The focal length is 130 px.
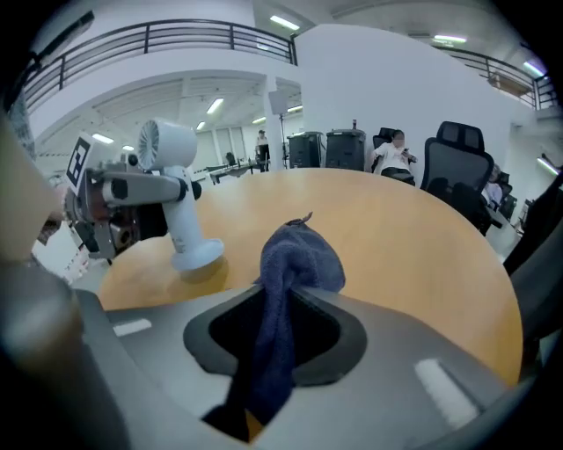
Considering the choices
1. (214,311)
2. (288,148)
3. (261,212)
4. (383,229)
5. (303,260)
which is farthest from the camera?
(288,148)

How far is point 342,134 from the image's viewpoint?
151.1cm

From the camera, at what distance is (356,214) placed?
24.6 cm

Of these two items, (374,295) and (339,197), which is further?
(339,197)

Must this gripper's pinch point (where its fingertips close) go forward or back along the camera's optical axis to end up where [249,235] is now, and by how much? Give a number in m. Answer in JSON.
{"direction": "forward", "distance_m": 0.120}

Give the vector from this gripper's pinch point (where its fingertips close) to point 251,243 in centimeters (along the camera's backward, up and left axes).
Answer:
(-10.3, 2.7, 4.0)

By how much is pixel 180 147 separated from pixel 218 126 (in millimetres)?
4813

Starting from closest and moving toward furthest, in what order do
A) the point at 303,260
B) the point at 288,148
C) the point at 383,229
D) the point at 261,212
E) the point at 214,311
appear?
the point at 214,311 < the point at 303,260 < the point at 383,229 < the point at 261,212 < the point at 288,148

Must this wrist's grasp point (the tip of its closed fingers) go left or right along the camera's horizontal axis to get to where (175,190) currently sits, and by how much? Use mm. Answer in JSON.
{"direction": "left", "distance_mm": 107}

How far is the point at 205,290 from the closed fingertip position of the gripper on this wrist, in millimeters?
96

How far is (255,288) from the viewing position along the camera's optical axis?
0.094 metres

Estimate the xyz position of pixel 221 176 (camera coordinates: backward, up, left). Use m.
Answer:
(-1.986, 0.822, 0.966)

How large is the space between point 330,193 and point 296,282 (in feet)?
1.010

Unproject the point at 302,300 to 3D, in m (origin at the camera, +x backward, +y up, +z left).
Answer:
(-0.082, -0.049, -0.014)

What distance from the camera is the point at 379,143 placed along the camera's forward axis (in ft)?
4.702

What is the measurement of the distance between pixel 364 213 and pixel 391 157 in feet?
5.942

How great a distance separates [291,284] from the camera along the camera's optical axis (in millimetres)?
100

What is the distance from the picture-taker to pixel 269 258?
10.4 centimetres

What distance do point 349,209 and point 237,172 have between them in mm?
2249

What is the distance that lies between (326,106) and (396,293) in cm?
279.4

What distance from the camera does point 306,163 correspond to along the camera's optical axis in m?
2.129

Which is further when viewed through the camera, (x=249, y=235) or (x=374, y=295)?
(x=249, y=235)

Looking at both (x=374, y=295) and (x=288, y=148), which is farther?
(x=288, y=148)

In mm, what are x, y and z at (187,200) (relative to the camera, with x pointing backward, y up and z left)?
(-140, 31, 112)

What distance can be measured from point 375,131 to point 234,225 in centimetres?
235.7

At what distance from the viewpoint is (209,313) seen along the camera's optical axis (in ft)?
0.198

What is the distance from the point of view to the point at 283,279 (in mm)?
101
